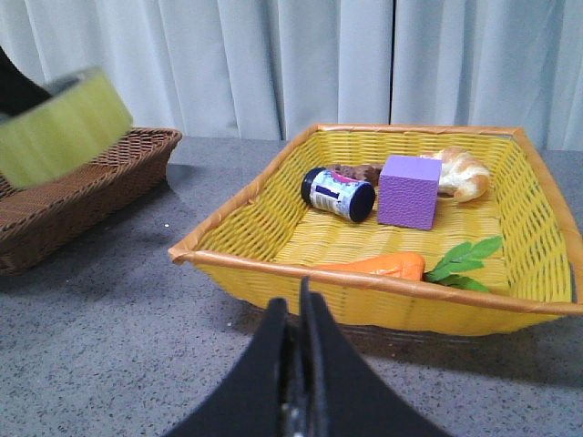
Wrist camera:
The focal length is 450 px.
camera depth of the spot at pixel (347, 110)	76.4 centimeters
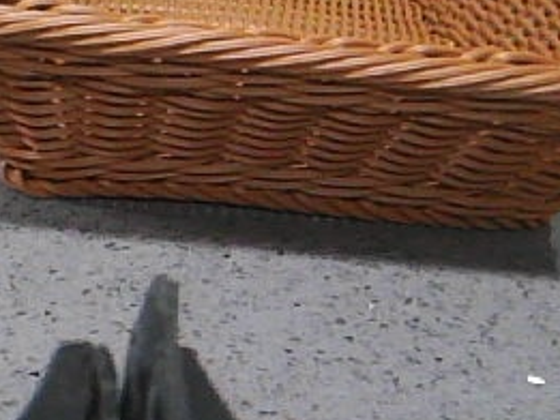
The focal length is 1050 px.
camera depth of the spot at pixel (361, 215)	33.1 centimeters
